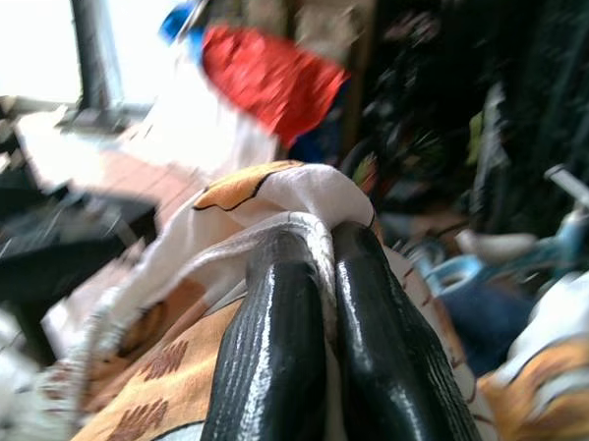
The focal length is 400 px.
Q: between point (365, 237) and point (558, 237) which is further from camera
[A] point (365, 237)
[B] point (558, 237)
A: [B]
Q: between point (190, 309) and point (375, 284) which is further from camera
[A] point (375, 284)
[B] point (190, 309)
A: [B]
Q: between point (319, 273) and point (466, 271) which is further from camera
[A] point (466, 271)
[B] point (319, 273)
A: [A]
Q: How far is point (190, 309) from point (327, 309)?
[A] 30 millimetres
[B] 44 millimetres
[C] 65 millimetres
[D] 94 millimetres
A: [C]
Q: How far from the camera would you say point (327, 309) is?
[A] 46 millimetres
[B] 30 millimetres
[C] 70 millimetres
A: [C]
